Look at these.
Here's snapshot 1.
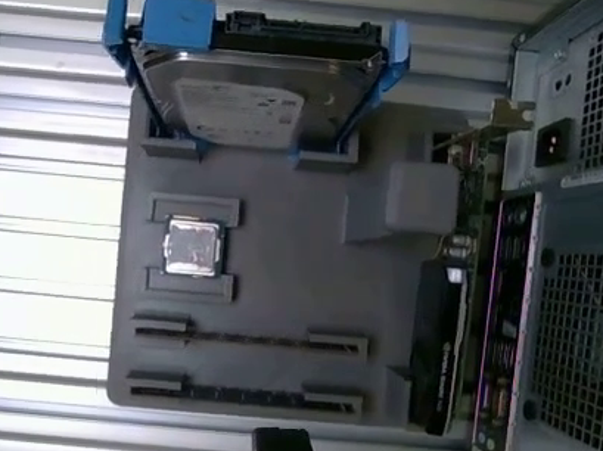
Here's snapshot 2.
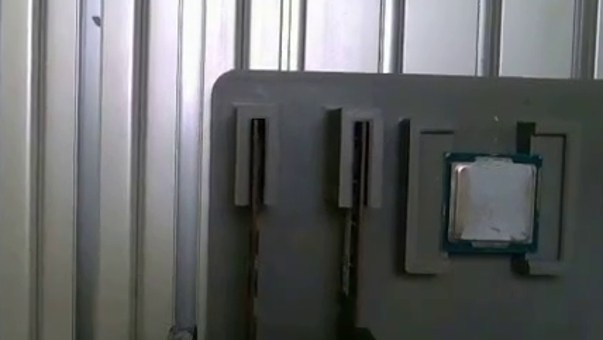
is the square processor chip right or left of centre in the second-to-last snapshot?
Left.

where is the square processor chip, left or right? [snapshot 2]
Right.

